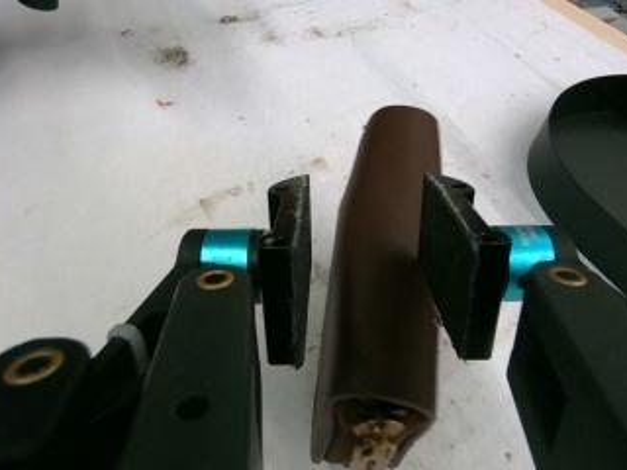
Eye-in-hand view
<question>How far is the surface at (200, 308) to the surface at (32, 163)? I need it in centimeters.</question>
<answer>approx 22.8 cm</answer>
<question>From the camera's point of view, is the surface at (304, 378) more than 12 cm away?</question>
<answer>Yes.</answer>
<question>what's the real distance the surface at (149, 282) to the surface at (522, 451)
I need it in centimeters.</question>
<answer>I'd say 17.1 cm.</answer>
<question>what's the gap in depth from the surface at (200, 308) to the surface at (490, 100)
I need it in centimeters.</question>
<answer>The gap is 22.4 cm.</answer>
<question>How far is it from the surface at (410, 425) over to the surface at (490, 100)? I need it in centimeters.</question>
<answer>Around 25.7 cm.</answer>
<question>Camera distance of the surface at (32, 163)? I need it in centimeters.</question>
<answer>Around 24.2 cm.</answer>
